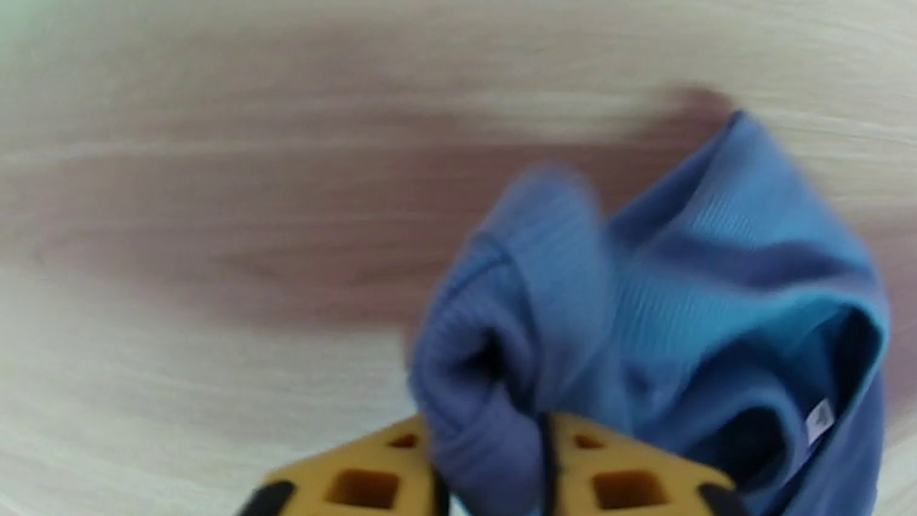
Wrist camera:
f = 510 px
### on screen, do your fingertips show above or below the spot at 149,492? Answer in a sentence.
The fingertips appear above the spot at 149,492 in the shot.

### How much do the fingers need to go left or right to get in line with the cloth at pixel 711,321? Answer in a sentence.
With respect to the gripper tips, the lateral displacement of the cloth at pixel 711,321 is 6 centimetres right.

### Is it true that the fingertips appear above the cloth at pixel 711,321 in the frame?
No.

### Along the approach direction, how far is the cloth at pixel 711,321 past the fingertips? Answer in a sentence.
The approach-axis offset between the TCP and the cloth at pixel 711,321 is 4 centimetres.

